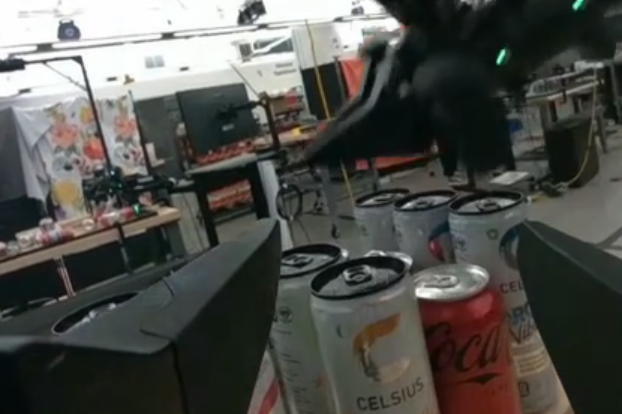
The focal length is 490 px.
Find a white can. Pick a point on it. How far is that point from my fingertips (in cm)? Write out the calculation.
Where the fingertips would meet: pixel (401, 240), depth ≈ 11.0 cm
White can: pixel (364, 339), depth ≈ 23.8 cm
Ahead = object depth - fingertip depth = 23.8 - 11.0 = 12.8 cm
Right of the fingertips ≈ -0.6 cm
Down from the fingertips ≈ 7.1 cm
Distance = √(ahead² + right² + down²) = √(12.8² + (-0.6)² + 7.1²) = 14.6 cm
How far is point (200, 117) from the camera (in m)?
3.108
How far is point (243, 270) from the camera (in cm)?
8.0
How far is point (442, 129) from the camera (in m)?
0.290
